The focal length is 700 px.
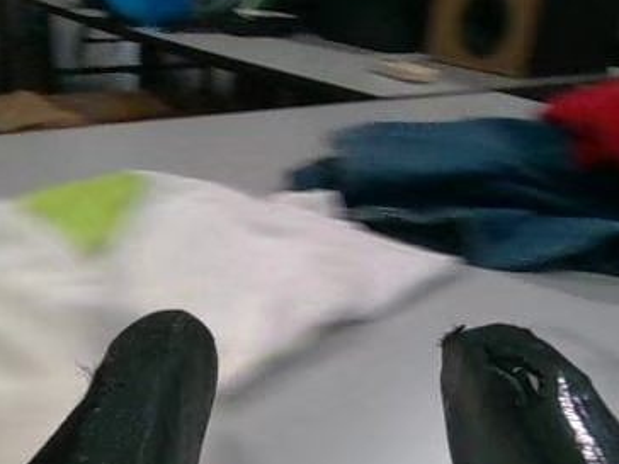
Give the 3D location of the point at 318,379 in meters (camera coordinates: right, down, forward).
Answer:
(0.004, 0.069, 0.314)

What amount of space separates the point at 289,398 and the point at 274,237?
0.432 feet

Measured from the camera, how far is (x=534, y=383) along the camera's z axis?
0.077 m

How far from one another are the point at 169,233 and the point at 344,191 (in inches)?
6.10

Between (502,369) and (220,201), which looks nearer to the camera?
(502,369)

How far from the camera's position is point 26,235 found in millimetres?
223

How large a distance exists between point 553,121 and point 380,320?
0.265 m

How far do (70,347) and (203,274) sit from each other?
18.3cm

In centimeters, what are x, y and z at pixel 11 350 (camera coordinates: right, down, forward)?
(-8.0, 3.2, 17.7)

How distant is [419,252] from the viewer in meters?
0.426

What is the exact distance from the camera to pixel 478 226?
45.9 centimetres

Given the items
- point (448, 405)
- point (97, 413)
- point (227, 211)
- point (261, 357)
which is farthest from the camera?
point (227, 211)

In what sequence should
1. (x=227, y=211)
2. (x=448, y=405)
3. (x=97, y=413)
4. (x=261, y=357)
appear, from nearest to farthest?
(x=97, y=413) < (x=448, y=405) < (x=261, y=357) < (x=227, y=211)

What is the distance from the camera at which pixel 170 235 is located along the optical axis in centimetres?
39.4

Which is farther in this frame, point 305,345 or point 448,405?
point 305,345

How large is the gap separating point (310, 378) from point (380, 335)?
0.059 metres

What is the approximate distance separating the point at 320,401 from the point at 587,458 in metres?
0.239

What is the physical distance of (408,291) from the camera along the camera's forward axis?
0.408 m

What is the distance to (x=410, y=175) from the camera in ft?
1.655

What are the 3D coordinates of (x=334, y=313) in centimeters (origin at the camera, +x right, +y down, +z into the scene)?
(1.2, 4.3, 35.5)

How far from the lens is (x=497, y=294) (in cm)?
41.5

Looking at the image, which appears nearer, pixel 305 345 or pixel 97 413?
pixel 97 413

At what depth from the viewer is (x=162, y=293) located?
0.346 metres
